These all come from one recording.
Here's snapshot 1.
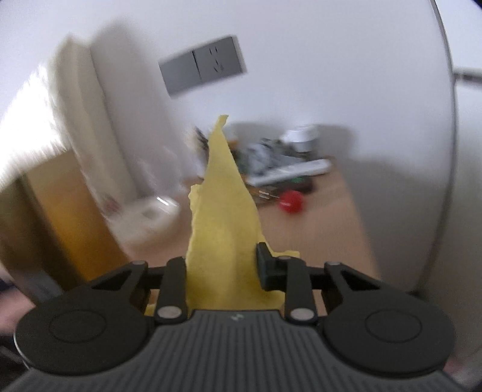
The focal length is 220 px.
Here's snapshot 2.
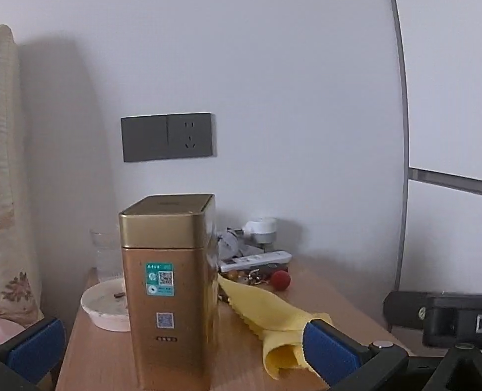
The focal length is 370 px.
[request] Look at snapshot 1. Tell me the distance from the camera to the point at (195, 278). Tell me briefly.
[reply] Approximately 8.5 cm.
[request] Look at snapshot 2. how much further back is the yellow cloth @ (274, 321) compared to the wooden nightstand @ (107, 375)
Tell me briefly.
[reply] Around 7.1 cm deeper.
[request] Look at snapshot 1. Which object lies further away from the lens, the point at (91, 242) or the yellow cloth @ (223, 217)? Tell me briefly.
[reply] The point at (91, 242) sits farther back.
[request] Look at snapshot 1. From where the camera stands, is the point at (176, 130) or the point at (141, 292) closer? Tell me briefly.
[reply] The point at (141, 292) is closer to the camera.
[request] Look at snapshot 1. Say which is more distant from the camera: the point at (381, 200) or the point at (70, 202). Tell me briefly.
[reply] The point at (381, 200) is the farther one.
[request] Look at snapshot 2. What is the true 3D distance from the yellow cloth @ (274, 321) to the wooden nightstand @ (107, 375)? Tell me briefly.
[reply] Roughly 19.8 cm.
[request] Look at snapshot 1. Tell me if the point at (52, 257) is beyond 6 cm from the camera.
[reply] Yes
